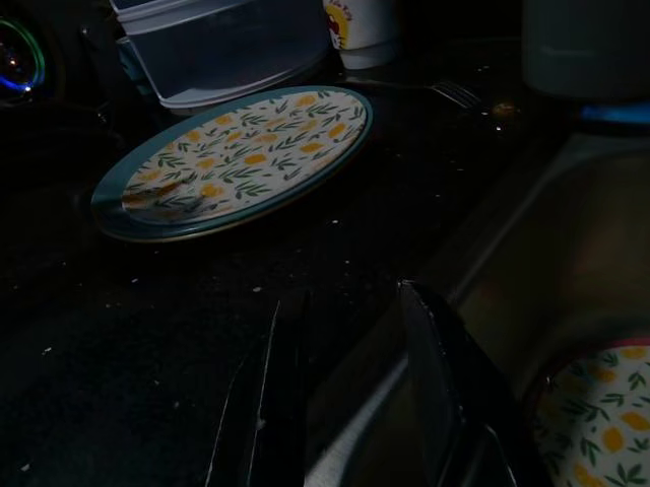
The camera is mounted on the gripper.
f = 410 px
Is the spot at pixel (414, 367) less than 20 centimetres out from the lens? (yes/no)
yes
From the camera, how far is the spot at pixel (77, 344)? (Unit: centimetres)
20.0 centimetres
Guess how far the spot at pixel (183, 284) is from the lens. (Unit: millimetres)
219 millimetres
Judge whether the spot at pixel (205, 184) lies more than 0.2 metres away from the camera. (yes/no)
yes
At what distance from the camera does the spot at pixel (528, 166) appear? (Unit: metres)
0.273 metres
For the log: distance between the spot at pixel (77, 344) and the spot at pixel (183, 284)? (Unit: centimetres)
5.6 centimetres
